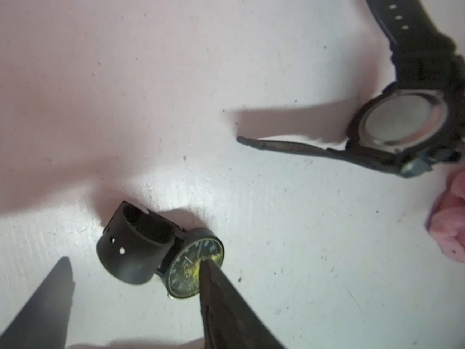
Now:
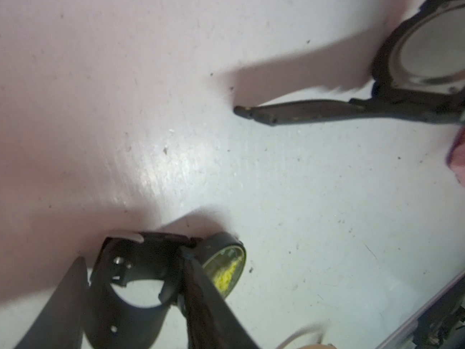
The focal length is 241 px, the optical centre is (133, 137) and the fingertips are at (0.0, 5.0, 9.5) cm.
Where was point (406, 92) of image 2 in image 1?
[368, 149]
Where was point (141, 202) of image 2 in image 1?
[161, 192]
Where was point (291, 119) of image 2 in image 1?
[275, 148]
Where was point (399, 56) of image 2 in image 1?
[365, 122]
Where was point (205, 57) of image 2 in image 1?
[220, 99]
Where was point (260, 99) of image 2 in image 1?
[257, 135]
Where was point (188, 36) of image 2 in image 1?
[210, 83]
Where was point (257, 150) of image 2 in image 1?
[252, 174]
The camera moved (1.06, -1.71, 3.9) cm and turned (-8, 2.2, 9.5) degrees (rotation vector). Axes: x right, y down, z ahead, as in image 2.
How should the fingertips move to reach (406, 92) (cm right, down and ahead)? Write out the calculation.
In image 1: (368, 149)
Lens distortion: small
Corrected for the turn = (368, 149) rotated by (8, -2.2, -9.5) degrees = (350, 78)
Parallax in x = 350 - 406 = -56 px
Pixels from centre = 350 - 133 = 217 px
Depth = (focal length * move right - pixels from centre * move ahead) / parallax = (241 * 1.06 - 217 * 3.9) / (-56) = (255.46 - 846.3) / (-56) = -590.84 / (-56) = 10.6 cm
Right of the camera ~ 12.1 cm
Down from the camera ~ -1.8 cm
Offset = (right, down, depth) - fingertips = (12.1, -1.8, 10.6) - (0.0, 5.0, 9.5) = (12.1, -6.8, 1.1) cm
Between the fingers? no
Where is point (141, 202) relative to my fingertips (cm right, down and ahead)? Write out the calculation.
In image 1: (161, 192)
Lens distortion: small
Corrected for the turn = (161, 192) rotated by (8, -2.2, -9.5) degrees = (157, 153)
Parallax in y = 153 - 202 = -49 px
Pixels from centre = 153 - 137 = 16 px
Depth = (focal length * move down - pixels from centre * move ahead) / parallax = (241 * (-1.71) - 16 * 3.9) / (-49) = (-412.11 - 62.4) / (-49) = -474.51 / (-49) = 9.7 cm
Right of the camera = (x - centre x) * depth / focal length = (141 - 133) * 9.7 / 241 = 0.3 cm
Down from the camera = (y - centre y) * depth / focal length = (202 - 137) * 9.7 / 241 = 2.6 cm
Offset = (right, down, depth) - fingertips = (0.3, 2.6, 9.7) - (0.0, 5.0, 9.5) = (0.3, -2.4, 0.2) cm
Between the fingers? no
